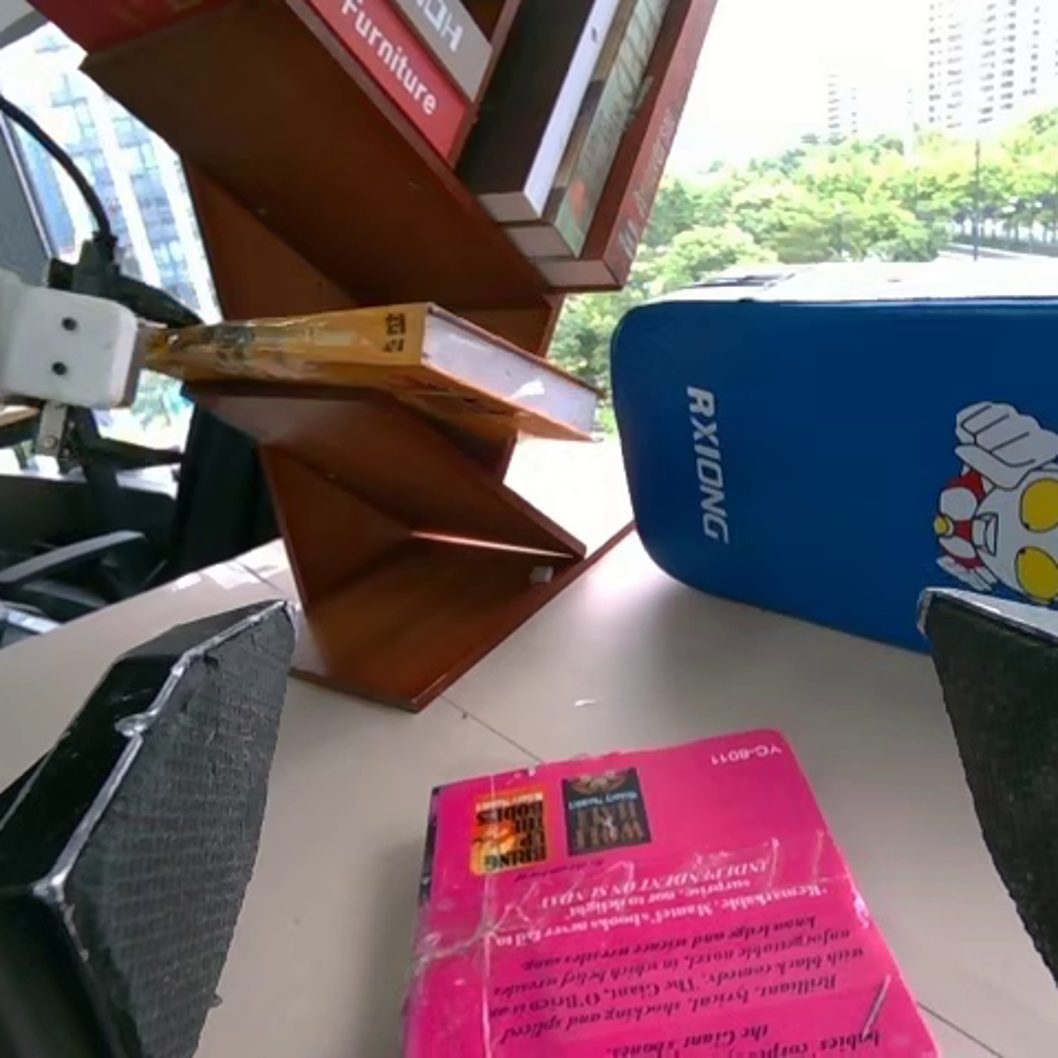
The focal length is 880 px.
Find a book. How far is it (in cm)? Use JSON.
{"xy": [657, 902], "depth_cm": 29.0}
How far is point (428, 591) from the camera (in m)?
0.596
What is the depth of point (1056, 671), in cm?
7.5
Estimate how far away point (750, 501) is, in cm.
47.1
